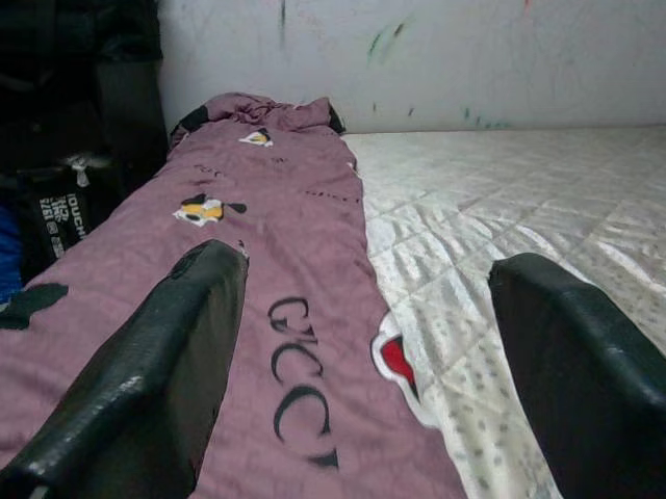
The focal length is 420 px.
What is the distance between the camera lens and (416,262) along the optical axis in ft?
1.798

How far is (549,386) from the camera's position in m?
0.077

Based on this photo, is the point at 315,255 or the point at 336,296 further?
the point at 315,255

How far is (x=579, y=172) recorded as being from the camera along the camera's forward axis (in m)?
0.898

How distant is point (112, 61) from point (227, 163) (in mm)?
366

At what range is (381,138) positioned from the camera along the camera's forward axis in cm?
126.8

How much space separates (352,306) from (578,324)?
1.067 ft

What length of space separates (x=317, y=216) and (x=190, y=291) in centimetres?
57.0

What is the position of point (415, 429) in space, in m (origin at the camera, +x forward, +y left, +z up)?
(0.275, -0.054, -0.119)

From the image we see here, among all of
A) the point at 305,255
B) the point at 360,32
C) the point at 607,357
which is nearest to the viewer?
the point at 607,357

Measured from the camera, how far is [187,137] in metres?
1.177

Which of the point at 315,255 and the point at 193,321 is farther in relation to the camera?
the point at 315,255

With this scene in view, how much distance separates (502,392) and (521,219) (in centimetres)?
39.7

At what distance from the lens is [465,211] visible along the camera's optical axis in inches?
27.93

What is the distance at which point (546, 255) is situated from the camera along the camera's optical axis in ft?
1.829

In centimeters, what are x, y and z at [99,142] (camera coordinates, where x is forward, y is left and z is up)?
(101.0, 55.5, 24.5)

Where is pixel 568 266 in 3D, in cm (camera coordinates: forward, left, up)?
(52.7, -29.4, -2.6)

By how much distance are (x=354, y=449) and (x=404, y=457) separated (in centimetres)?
3.0

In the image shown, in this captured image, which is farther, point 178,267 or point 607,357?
point 178,267

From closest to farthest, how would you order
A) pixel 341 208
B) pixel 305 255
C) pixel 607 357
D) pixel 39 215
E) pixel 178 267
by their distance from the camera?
pixel 607 357, pixel 178 267, pixel 305 255, pixel 341 208, pixel 39 215

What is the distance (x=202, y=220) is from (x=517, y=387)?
0.605 metres

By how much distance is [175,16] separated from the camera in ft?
4.023

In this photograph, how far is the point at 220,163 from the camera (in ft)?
2.991
